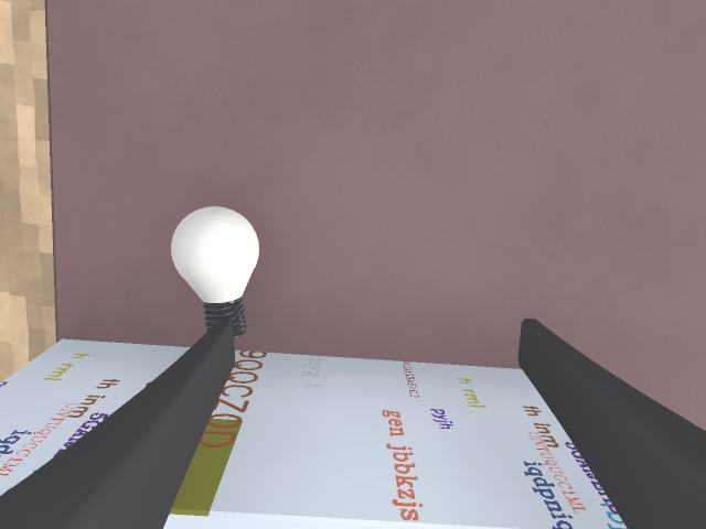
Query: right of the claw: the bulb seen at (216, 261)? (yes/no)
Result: no
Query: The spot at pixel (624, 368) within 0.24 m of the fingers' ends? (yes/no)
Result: yes
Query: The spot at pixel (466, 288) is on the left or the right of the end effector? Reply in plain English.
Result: In the photo, the spot at pixel (466, 288) is found to the right of the gripper.
